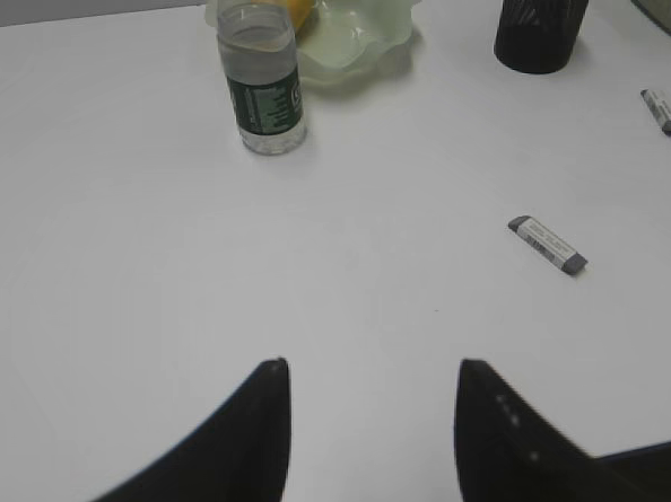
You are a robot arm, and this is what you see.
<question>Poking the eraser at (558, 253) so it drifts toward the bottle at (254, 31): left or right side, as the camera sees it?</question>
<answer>right</answer>
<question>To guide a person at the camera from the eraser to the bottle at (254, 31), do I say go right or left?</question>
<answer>left</answer>
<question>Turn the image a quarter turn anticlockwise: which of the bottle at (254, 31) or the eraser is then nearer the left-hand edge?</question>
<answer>the bottle</answer>
